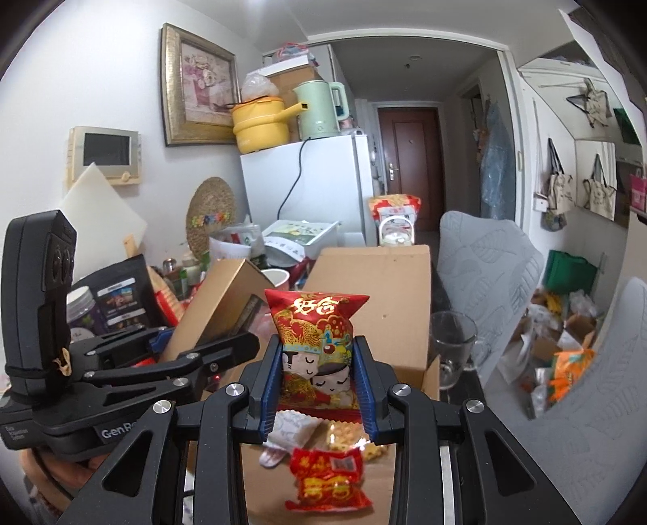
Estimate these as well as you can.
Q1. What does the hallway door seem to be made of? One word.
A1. Wood

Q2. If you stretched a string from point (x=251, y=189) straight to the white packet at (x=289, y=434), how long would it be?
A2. Close to 0.911 m.

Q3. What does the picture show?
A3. A black gripper holds a red and gold packet above an open cardboard box in a cluttered home.

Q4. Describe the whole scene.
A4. A black gripper with blue-edged fingers holds a shiny red packet over a cardboard box with more packets inside. Around it is a cluttered room with patterned grey chairs, a glass mug, and a white fridge with a yellow pot and a pale green kettle on top. A framed picture hangs on the left wall, and a hallway leads to a brown door at the back.

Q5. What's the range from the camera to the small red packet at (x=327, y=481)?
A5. Approximately 0.214 m.

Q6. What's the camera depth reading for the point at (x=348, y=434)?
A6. Estimated at 0.271 m.

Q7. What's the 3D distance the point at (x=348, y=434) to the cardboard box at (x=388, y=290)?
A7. Straight line: 0.234 m.

